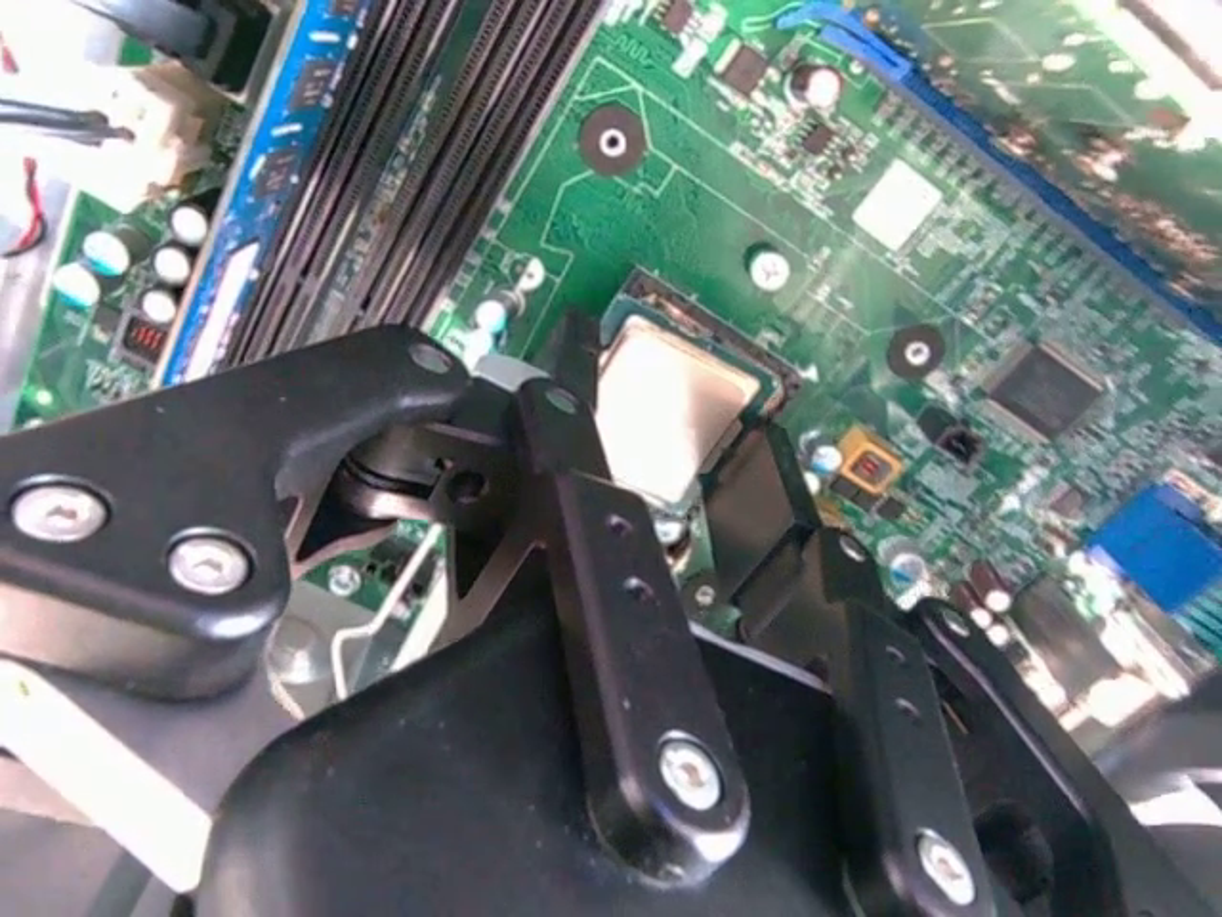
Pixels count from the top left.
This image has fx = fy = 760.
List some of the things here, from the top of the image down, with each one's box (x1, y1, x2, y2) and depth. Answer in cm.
- blue RAM memory module: [158, 0, 372, 386], 11.4 cm
- blue RAM memory module: [775, 0, 1222, 344], 11.6 cm
- green computer motherboard: [19, 0, 1222, 598], 15.9 cm

